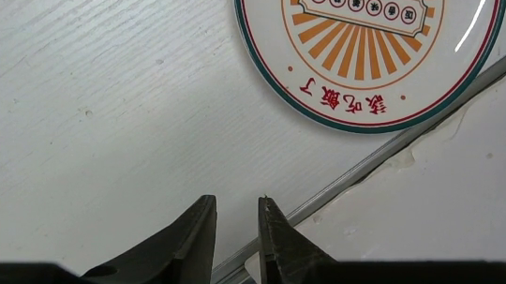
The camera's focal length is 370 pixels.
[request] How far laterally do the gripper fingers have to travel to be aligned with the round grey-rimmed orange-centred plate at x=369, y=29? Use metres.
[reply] right 0.083 metres
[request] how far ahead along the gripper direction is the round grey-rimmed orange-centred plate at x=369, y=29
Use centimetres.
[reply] 13.7 centimetres
